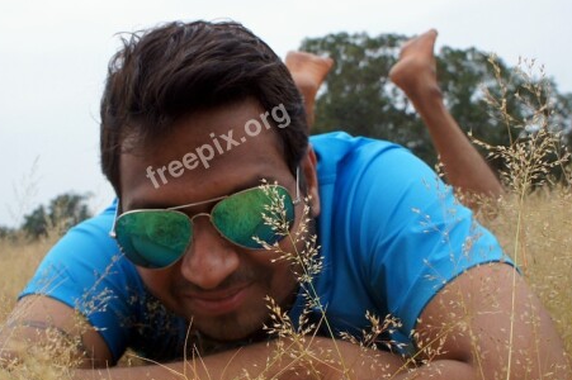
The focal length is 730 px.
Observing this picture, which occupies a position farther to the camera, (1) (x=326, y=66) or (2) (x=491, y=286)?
(1) (x=326, y=66)

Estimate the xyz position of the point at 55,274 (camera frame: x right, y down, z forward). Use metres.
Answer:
(-0.86, 0.31, 2.66)

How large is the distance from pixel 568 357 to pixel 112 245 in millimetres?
1766

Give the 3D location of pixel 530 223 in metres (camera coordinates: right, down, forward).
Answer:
(0.86, 0.12, 2.60)

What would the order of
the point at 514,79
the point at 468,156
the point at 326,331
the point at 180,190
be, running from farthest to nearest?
1. the point at 468,156
2. the point at 326,331
3. the point at 180,190
4. the point at 514,79

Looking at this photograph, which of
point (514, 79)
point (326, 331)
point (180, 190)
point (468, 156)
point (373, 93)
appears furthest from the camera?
point (373, 93)

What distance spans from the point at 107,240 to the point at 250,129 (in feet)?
2.89

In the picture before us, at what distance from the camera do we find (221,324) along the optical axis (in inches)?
94.8

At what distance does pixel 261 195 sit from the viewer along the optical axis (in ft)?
7.44

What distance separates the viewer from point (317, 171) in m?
2.96

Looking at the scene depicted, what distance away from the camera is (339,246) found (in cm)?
270

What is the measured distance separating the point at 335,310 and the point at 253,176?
25.3 inches

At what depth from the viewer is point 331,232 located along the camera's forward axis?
2.78m

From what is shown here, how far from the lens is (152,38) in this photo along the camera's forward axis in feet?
8.92

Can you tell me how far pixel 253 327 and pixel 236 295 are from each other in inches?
4.9

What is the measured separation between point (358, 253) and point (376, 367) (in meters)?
0.68

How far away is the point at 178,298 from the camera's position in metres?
2.47

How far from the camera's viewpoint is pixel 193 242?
233cm

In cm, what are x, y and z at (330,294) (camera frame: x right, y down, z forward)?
(16, 39, 269)

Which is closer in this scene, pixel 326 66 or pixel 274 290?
pixel 274 290

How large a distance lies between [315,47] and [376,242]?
2003cm

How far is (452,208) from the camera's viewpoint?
2090mm

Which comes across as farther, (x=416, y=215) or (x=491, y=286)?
(x=416, y=215)
